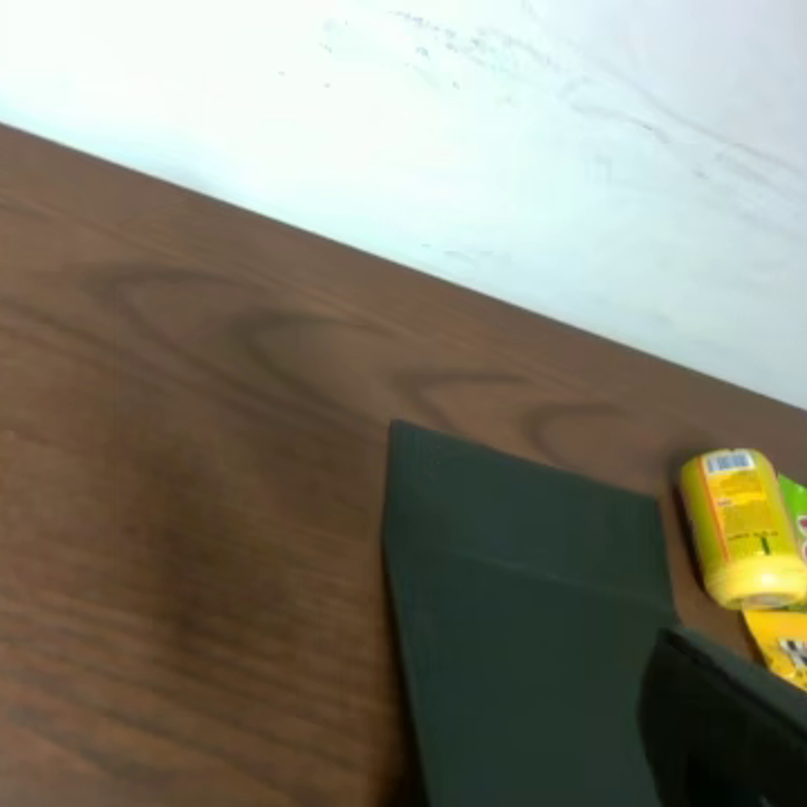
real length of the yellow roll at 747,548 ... 10 cm
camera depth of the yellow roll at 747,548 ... 44 cm
